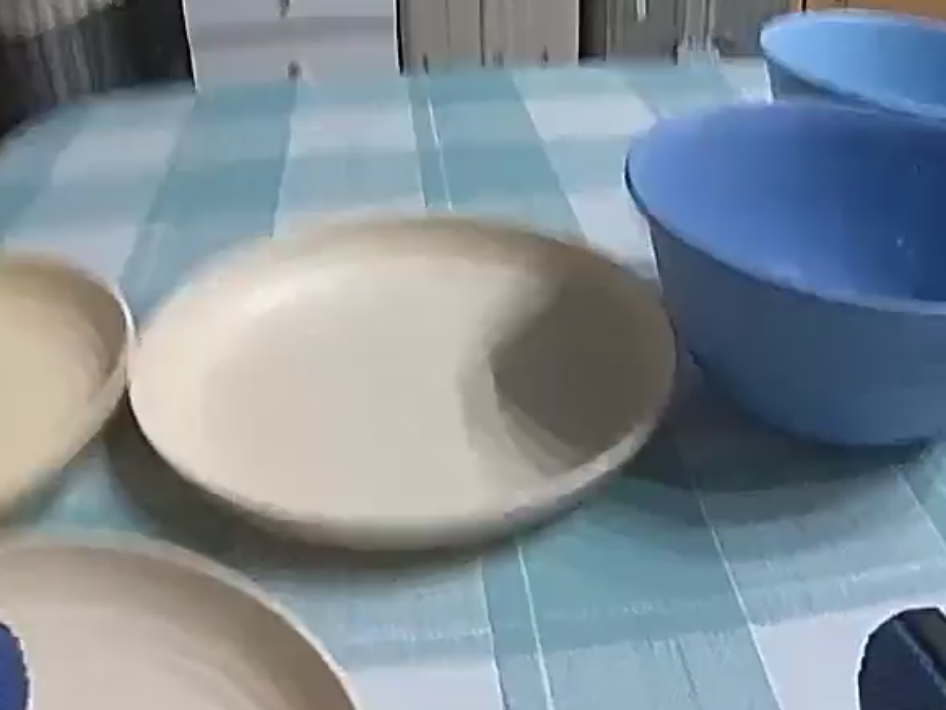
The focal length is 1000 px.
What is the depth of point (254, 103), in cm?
66.5
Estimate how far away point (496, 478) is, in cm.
33.0
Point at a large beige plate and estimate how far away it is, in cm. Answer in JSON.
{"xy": [392, 379], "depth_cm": 38.3}
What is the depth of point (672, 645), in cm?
26.8
